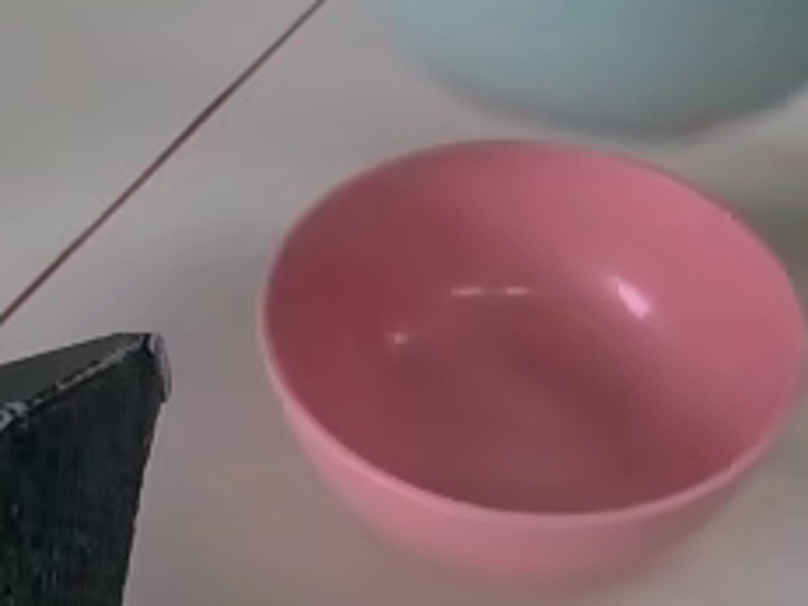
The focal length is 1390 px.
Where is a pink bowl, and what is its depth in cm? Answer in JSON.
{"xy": [529, 352], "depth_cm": 36.0}
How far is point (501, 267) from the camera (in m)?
0.368
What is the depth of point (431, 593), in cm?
30.9
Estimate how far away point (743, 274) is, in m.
0.331
